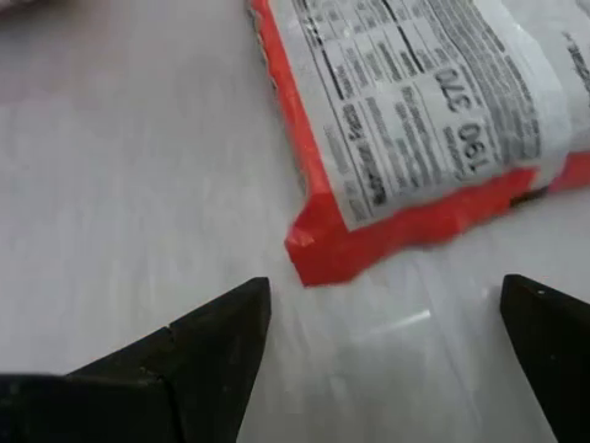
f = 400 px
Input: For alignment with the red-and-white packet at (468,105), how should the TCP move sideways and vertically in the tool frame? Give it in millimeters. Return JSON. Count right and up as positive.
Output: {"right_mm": 18, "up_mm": 49}
